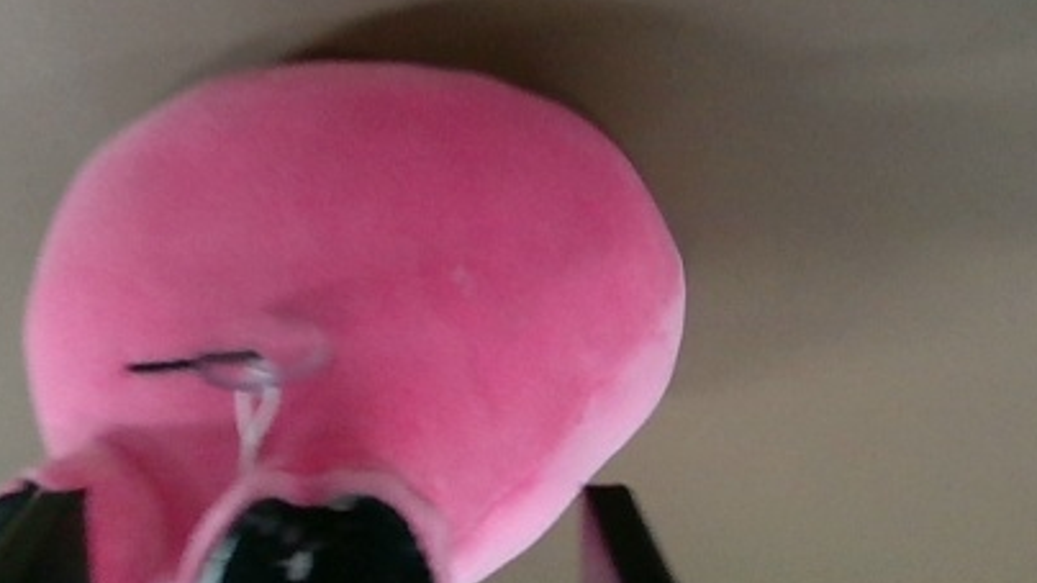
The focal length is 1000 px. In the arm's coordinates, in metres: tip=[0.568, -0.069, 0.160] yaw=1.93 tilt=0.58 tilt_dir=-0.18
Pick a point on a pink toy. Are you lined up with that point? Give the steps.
Pink toy: pixel (358, 306)
Spot straight below the gripper: (436, 287)
Gap right in the picture: about -0.015 m
Gap up in the picture: about -0.002 m
Picture right, in the arm's axes = (cos(yaw), sin(yaw)) = (cos(1.93), sin(1.93)) = (-0.352, 0.936)
Picture up, in the arm's axes = (-sin(yaw), cos(yaw)) = (-0.936, -0.352)
Move = gap right * picture right + gap up * picture up = -0.015 * (-0.352, 0.936) + (-0.002) * (-0.936, -0.352) = (0.007, -0.013) m
Goal = tip + move = (0.568, -0.069) + (0.007, -0.013) = (0.575, -0.082) m
Distance to move = sqrt(0.007^2 + (-0.013)^2) = 0.015 m
Lined up (within 0.02 m)? 0.015 < 0.02, so yes
